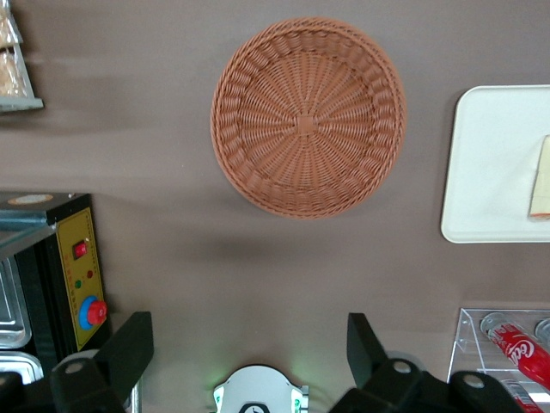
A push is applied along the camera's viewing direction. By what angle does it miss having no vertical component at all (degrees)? 74
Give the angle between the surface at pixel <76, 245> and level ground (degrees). 88
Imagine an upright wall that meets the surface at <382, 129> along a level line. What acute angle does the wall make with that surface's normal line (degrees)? 58
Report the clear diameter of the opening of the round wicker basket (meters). 0.275
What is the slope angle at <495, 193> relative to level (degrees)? 0
